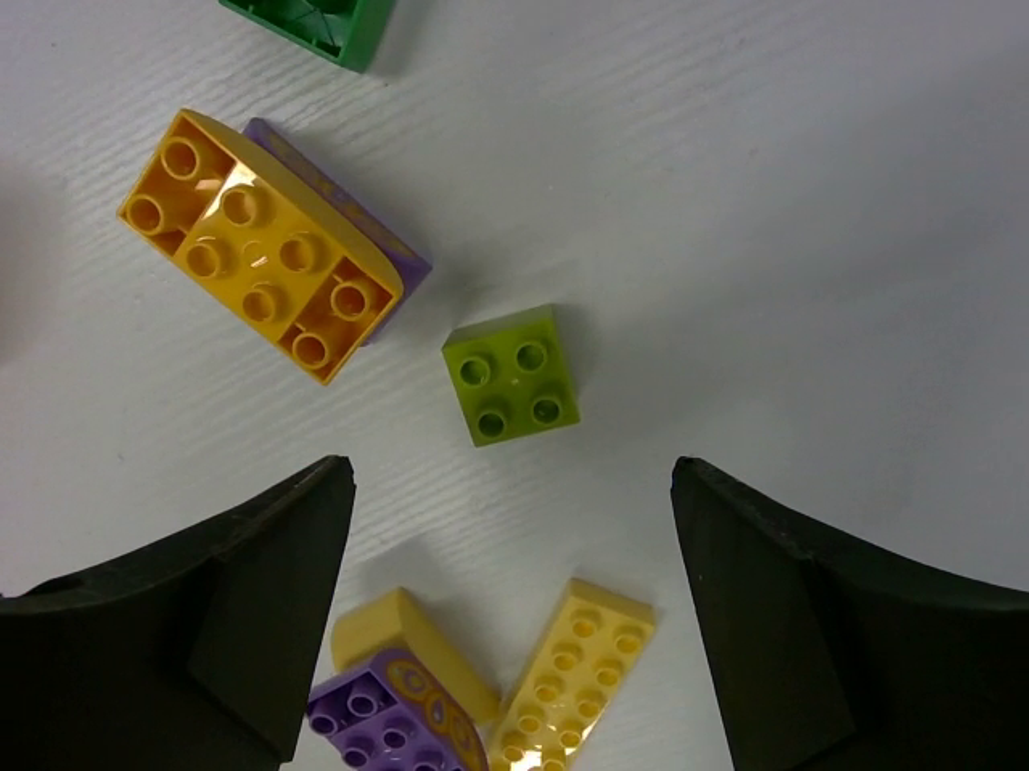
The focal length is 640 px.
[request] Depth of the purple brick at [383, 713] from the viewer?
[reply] It's 19.5 cm away.
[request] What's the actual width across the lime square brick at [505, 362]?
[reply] roughly 3.1 cm
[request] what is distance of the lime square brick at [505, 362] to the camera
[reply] Estimated at 17.4 cm.
